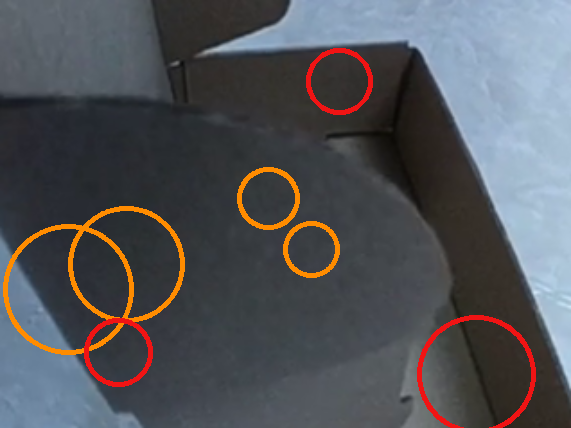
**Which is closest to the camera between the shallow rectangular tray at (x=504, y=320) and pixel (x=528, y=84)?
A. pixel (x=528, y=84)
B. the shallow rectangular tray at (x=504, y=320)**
B

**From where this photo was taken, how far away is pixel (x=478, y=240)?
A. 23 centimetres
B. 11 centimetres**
A

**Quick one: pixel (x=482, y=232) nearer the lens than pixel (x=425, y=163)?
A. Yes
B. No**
A

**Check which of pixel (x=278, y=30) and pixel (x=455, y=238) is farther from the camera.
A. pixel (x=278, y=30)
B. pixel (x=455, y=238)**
A

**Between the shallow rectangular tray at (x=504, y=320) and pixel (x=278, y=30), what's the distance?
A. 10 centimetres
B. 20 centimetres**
B

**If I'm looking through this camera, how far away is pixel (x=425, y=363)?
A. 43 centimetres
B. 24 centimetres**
B

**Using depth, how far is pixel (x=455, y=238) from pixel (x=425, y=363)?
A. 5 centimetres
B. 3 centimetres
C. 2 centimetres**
A

